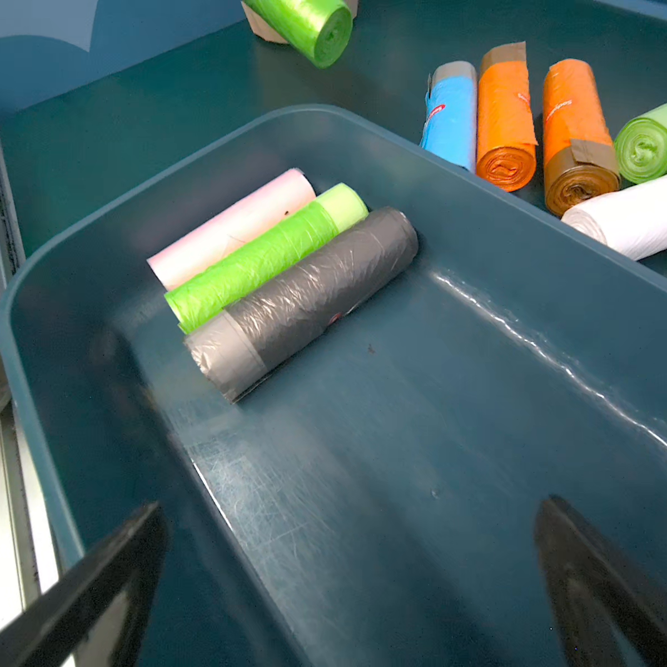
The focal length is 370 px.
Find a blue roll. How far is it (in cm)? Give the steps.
Pixel: (447, 140)
Edge pixels: (427, 115), (476, 117)
Apparent size = sqrt((476 - 427)**2 + (117 - 115)**2) = 49 px
Physical size ~ 4.2 cm
Depth = focal length * physical size / apparent size = 370 * 4.2 / 49 = 31.7 cm
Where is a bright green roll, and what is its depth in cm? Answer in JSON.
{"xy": [314, 24], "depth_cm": 27.5}
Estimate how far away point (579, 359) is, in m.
0.218
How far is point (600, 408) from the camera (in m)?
0.212
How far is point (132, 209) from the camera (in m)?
0.247
